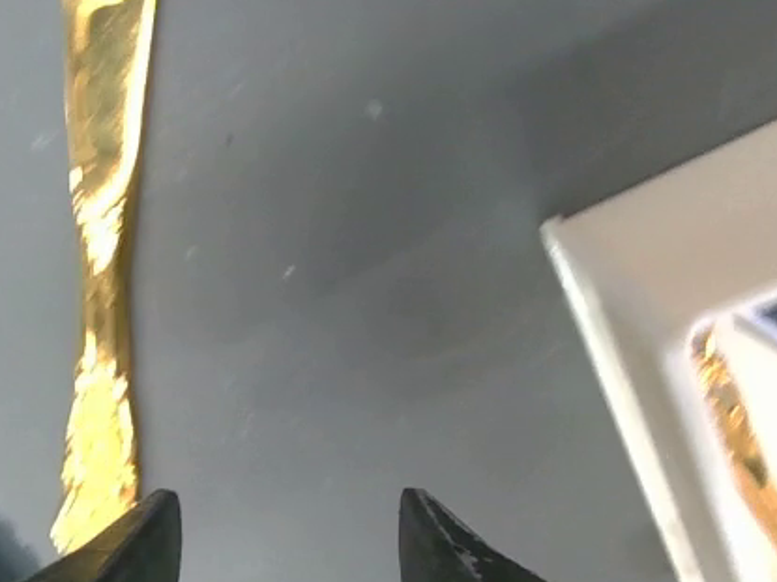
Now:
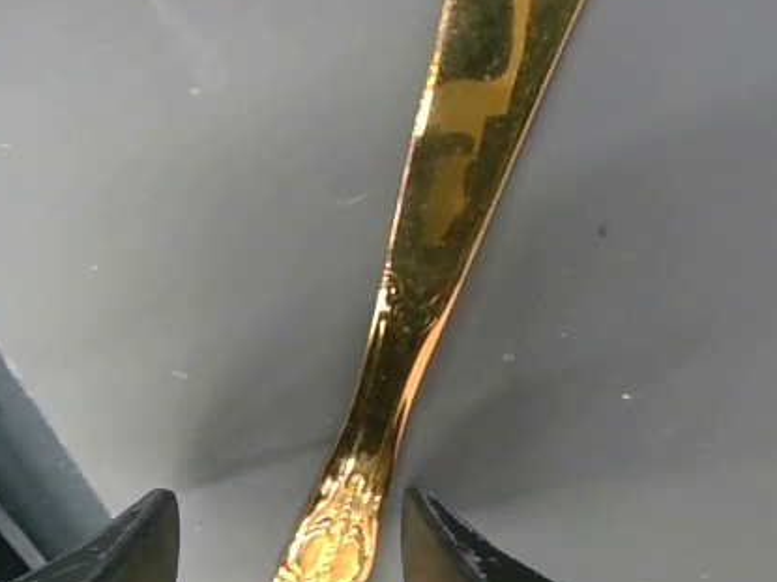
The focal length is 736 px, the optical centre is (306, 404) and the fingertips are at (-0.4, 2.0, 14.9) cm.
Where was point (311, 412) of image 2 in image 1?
[58, 317]
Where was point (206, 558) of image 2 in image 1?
[6, 462]
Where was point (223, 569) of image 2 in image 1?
[20, 470]
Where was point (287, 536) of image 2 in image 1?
[65, 434]
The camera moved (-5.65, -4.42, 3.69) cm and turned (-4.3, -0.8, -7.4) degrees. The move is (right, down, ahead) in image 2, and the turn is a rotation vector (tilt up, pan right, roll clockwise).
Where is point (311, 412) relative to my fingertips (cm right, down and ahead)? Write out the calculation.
In image 1: (58, 317)
Lens distortion: small
Corrected for the turn = (58, 317) rotated by (4.3, 0.8, 7.4) degrees = (83, 230)
Shift in x = 83 - 311 = -228 px
Pixels from centre = 83 - 306 = -223 px
Depth = (focal length * move right - pixels from centre * move ahead) / shift = (736 * (-5.65) - (-223) * 3.69) / (-228) = (-4158.4 - (-822.87)) / (-228) = -3335.53 / (-228) = 14.6 cm
Right of the camera = (x - centre x) * depth / focal length = (311 - 306) * 14.6 / 736 = 0.1 cm
Down from the camera = (y - centre y) * depth / focal length = (412 - 404) * 14.6 / 736 = 0.2 cm
Offset = (right, down, depth) - fingertips = (0.1, 0.2, 14.6) - (-0.4, 2.0, 14.9) = (0.5, -1.8, -0.3) cm
Between the fingers? maybe
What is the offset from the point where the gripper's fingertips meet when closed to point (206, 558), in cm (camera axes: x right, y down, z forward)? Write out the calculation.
In image 1: (6, 462)
Lens distortion: small
Corrected for the turn = (6, 462) rotated by (4.3, 0.8, 7.4) degrees = (17, 368)
Shift in y = 368 - 558 = -190 px
Pixels from centre = 368 - 404 = -36 px
Depth = (focal length * move down - pixels from centre * move ahead) / shift = (736 * (-4.42) - (-36) * 3.69) / (-190) = (-3253.12 - (-132.84)) / (-190) = -3120.28 / (-190) = 16.4 cm
Right of the camera = (x - centre x) * depth / focal length = (206 - 306) * 16.4 / 736 = -2.2 cm
Down from the camera = (y - centre y) * depth / focal length = (558 - 404) * 16.4 / 736 = 3.4 cm
Offset = (right, down, depth) - fingertips = (-2.2, 3.4, 16.4) - (-0.4, 2.0, 14.9) = (-1.8, 1.4, 1.5) cm
Between the fingers? no
